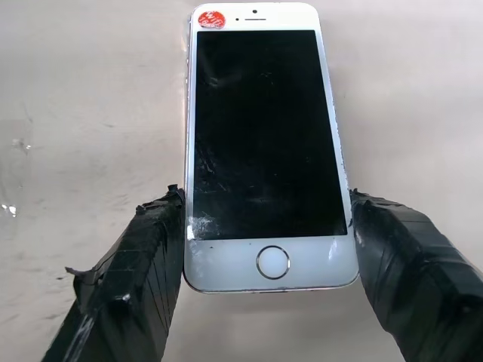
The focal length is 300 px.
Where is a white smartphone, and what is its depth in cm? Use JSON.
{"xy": [269, 219], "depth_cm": 9.9}
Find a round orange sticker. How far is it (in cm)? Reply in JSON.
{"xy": [210, 19], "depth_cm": 12.9}
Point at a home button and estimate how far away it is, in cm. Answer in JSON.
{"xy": [272, 258], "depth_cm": 9.4}
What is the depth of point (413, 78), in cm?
16.4
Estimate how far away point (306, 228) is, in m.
0.098
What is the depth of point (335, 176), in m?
0.105
